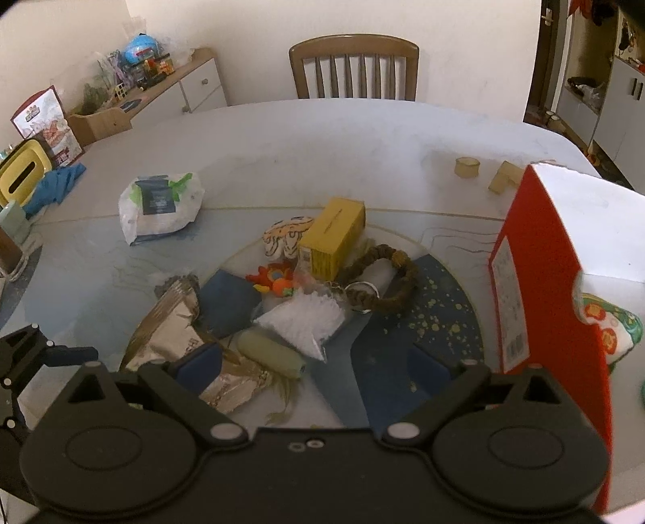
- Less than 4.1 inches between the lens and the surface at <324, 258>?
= No.
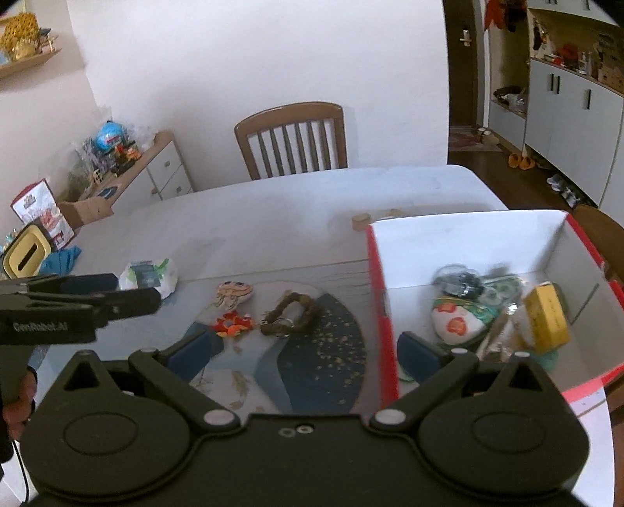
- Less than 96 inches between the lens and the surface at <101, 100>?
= Yes.
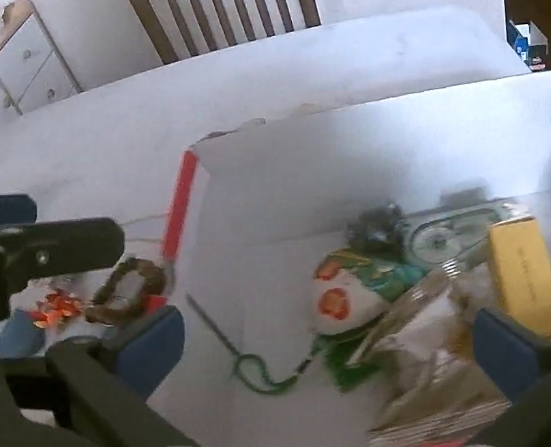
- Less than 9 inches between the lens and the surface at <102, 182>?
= No.
